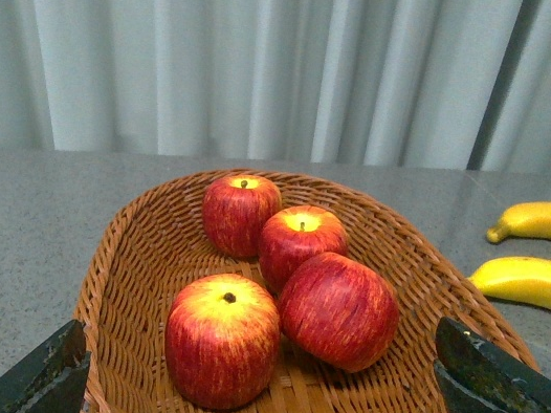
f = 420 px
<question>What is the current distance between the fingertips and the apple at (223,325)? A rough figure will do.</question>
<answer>About 12cm from the apple at (223,325).</answer>
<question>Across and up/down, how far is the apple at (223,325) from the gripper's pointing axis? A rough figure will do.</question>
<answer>Shift 1cm to the left and 8cm down.</answer>
